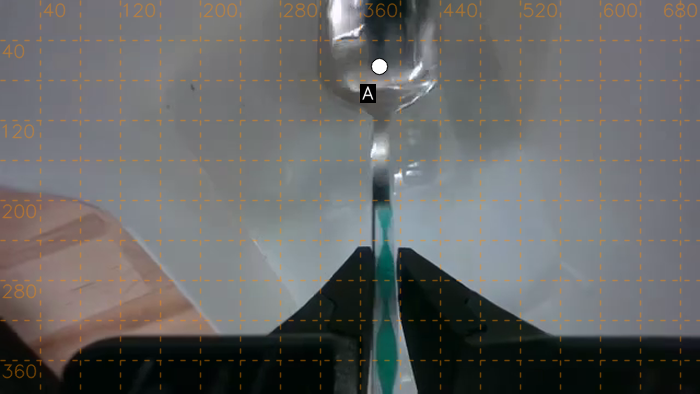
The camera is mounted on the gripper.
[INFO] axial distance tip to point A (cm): 4.1
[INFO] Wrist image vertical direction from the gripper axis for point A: up
